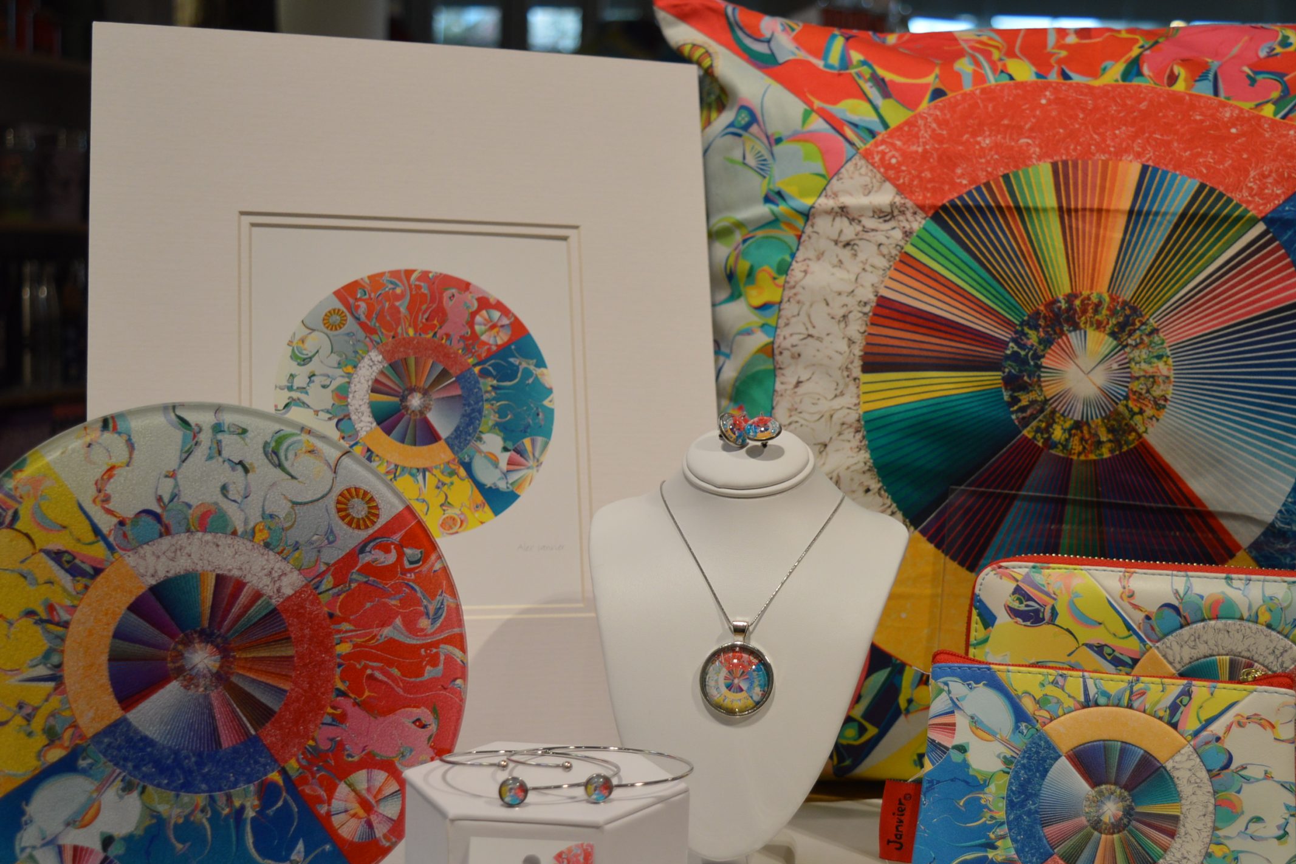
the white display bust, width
Approximately 106 mm.

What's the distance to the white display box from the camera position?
Approximately 542 mm.

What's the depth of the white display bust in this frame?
Approximately 626 mm.

